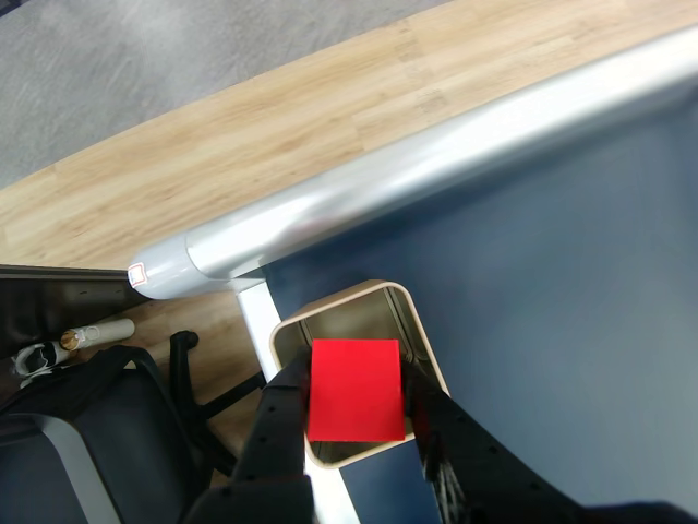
Of point 393,509 and point 495,86, the one farther from the camera is point 495,86.
The straight-line distance between point 377,90 and point 393,509 is 97.6 centimeters.
The distance between the camera and point 216,119 comes out to 88.5 centimeters.
The distance between the camera and point 377,90 comes out to 84.6 centimeters.
The segment joining point 216,119 and point 488,310 has a length of 99.5 centimeters.
